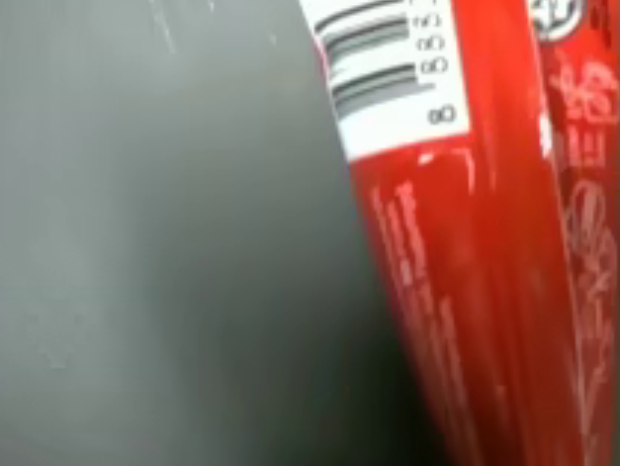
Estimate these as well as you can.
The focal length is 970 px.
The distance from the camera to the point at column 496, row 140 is 8.9 centimetres.
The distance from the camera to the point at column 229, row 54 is 9.2 centimetres.
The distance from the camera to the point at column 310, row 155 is 9.4 centimetres.
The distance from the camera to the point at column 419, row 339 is 9.2 centimetres.
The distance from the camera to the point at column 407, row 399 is 9.7 centimetres.
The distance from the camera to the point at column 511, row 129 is 8.9 centimetres.
